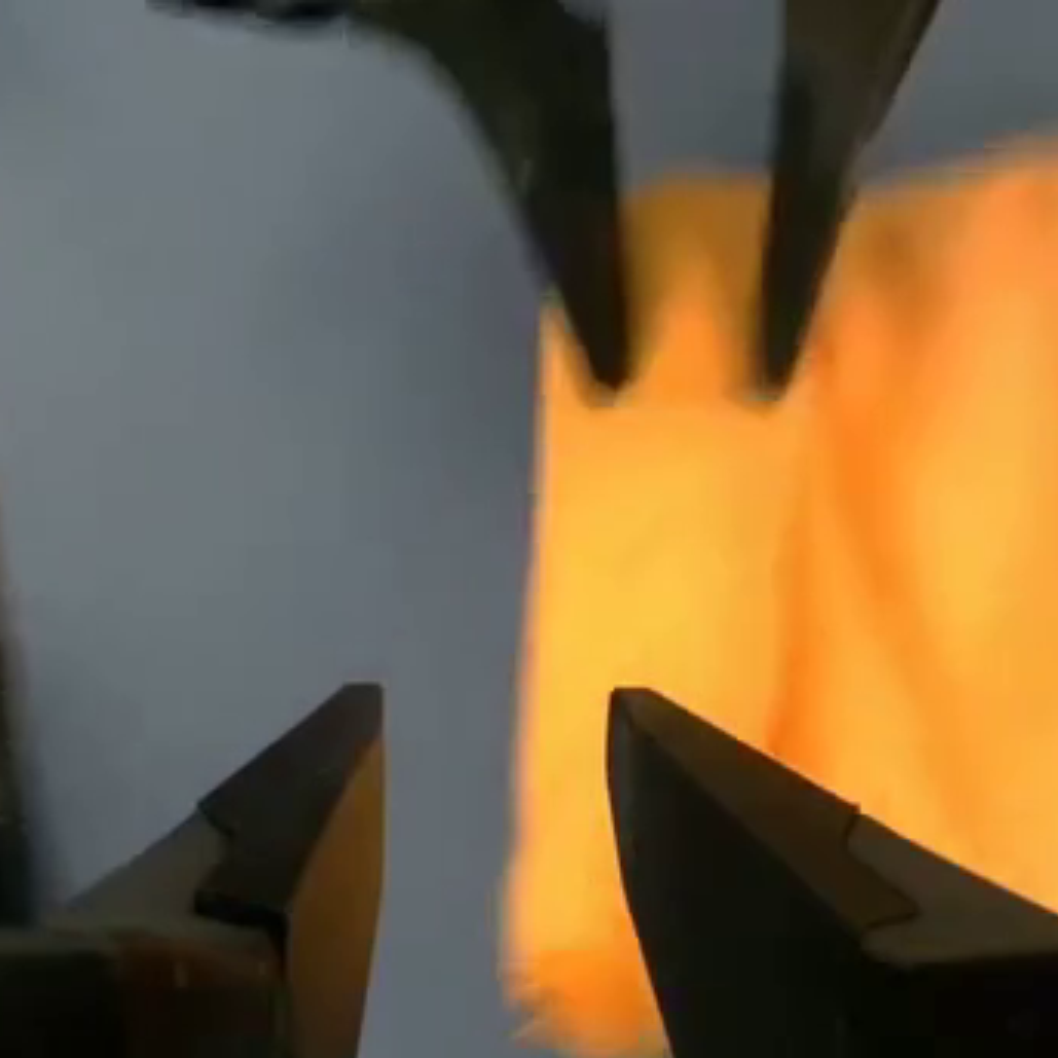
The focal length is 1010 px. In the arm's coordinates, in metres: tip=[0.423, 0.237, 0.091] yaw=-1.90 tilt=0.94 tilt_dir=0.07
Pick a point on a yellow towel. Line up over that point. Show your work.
Yellow towel: pixel (991, 575)
Where the gripper would land: (680, 862)
Error right in the picture ≈ 0.059 m
Error up in the picture ≈ 0.041 m
Picture right, in the arm's axes = (cos(yaw), sin(yaw)) = (cos(-1.90), sin(-1.90)) = (-0.323, -0.946)
Picture up, in the arm's axes = (-sin(yaw), cos(yaw)) = (0.946, -0.323)
Move = error right × picture right + error up × picture up = 0.059 × (-0.323, -0.946) + 0.041 × (0.946, -0.323) = (0.020, -0.069) m
Target = tip + move = (0.423, 0.237) + (0.020, -0.069) = (0.443, 0.168) m
Length of the move = √(0.020² + (-0.069)²) = 0.072 m
Lined up already (within 0.02 m)? 0.072 ≥ 0.02, so no
